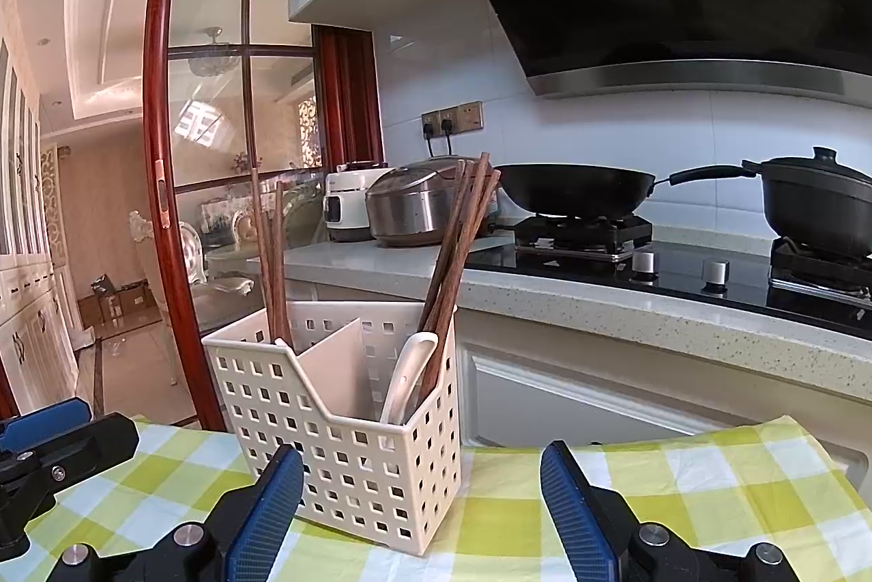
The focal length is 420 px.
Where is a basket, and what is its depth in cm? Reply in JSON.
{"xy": [376, 481], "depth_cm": 23.6}
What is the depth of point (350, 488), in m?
0.248
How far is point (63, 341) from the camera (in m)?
2.354
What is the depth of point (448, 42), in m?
1.106
